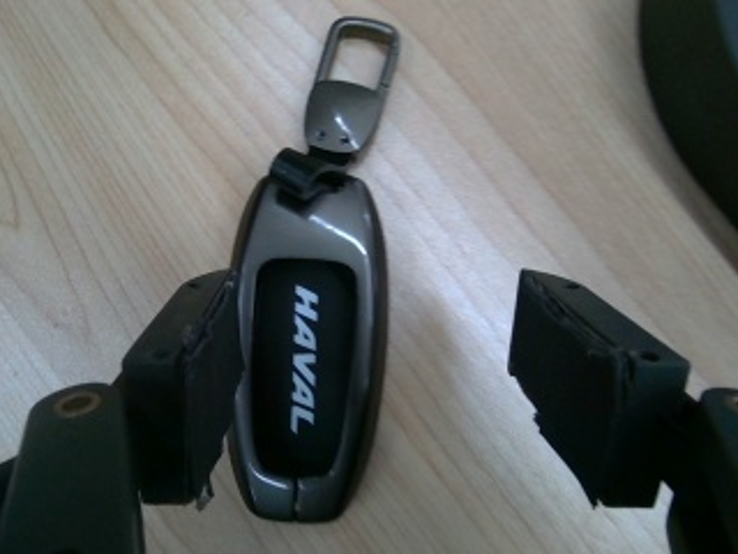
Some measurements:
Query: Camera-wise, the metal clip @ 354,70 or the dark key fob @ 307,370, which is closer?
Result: dark key fob
